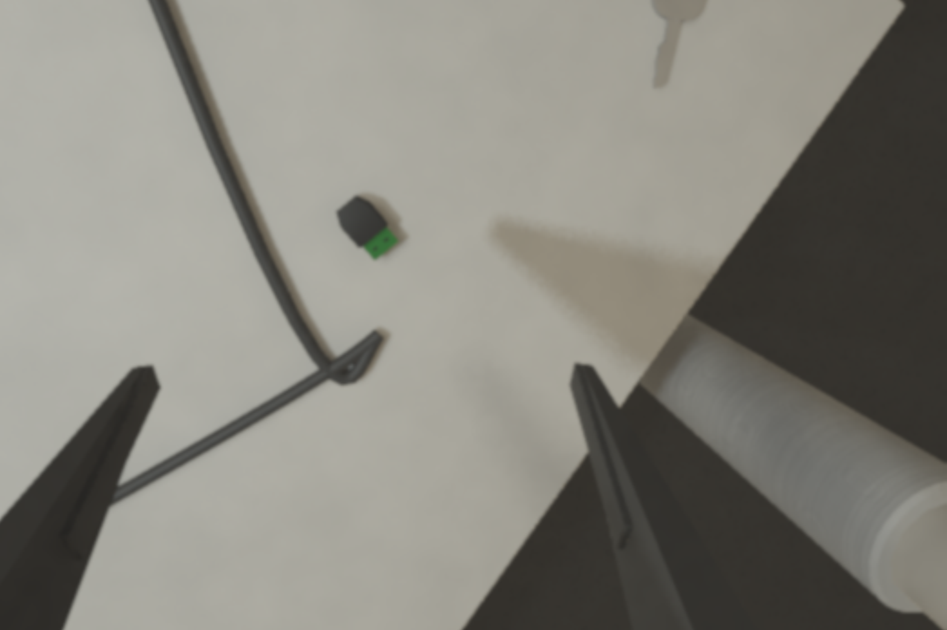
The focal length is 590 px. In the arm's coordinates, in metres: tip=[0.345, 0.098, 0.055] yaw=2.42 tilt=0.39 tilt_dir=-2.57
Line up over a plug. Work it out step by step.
Plug: pixel (366, 227)
Where the gripper would land: (355, 246)
Gap right in the image ≈ 0.004 m
Gap up in the image ≈ 0.010 m
Image right, in the arm's axes = (cos(yaw), sin(yaw)) = (cos(2.42), sin(2.42)) = (-0.751, 0.661)
Image up, in the arm's axes = (-sin(yaw), cos(yaw)) = (-0.661, -0.751)
Move = gap right * image right + gap up * image up = 0.004 * (-0.751, 0.661) + 0.010 * (-0.661, -0.751) = (-0.010, -0.005) m
Goal = tip + move = (0.345, 0.098) + (-0.010, -0.005) = (0.335, 0.093) m
Distance to move = sqrt((-0.010)^2 + (-0.005)^2) = 0.011 m
Lined up to begin with (within 0.02 m)? 0.011 < 0.02, so yes
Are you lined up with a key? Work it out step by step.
Key: pixel (676, 6)
Where the gripper would land: (355, 246)
Gap right in the image ≈ 0.142 m
Gap up in the image ≈ 0.108 m
Image right, in the arm's axes = (cos(yaw), sin(yaw)) = (cos(2.42), sin(2.42)) = (-0.751, 0.661)
Image up, in the arm's axes = (-sin(yaw), cos(yaw)) = (-0.661, -0.751)
Move = gap right * image right + gap up * image up = 0.142 * (-0.751, 0.661) + 0.108 * (-0.661, -0.751) = (-0.178, 0.013) m
Goal = tip + move = (0.345, 0.098) + (-0.178, 0.013) = (0.167, 0.111) m
Distance to move = sqrt((-0.178)^2 + 0.013^2) = 0.178 m
Lined up (within 0.02 m)? 0.178 >= 0.02, so no
